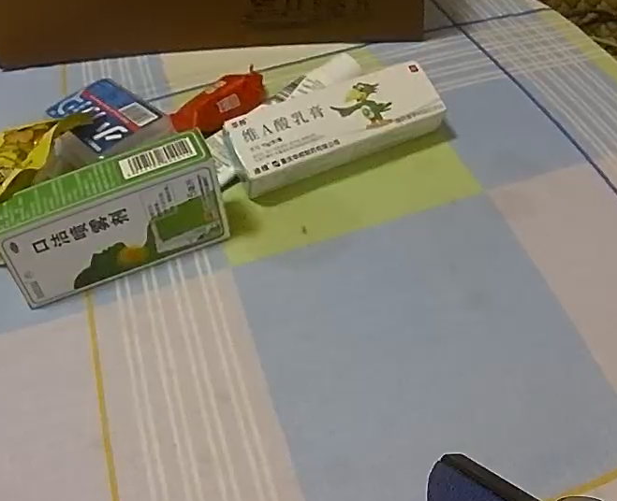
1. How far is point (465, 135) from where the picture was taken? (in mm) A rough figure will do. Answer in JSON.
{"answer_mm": 422}
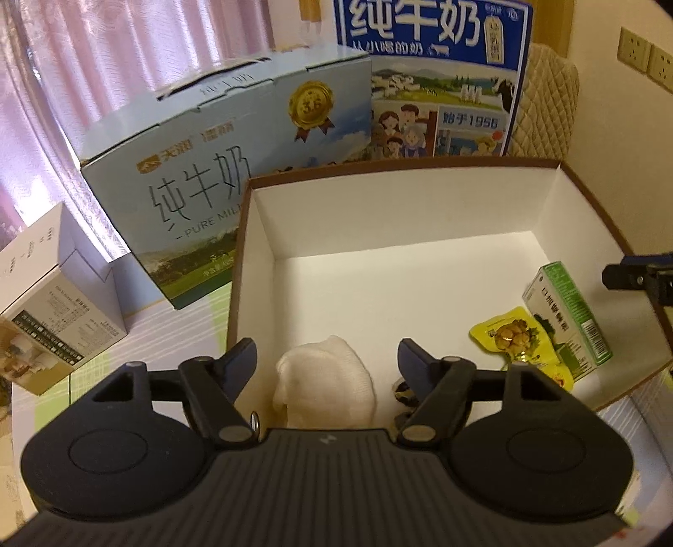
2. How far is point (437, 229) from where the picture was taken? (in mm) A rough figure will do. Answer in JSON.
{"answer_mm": 341}
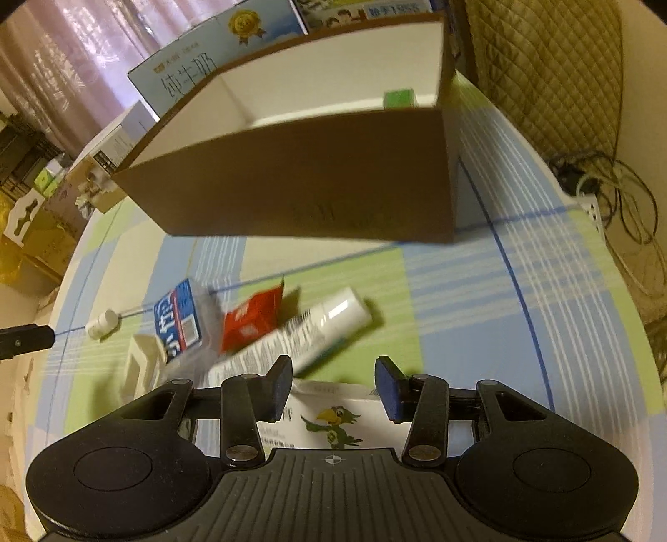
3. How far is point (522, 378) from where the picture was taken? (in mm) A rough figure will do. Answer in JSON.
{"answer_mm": 159}
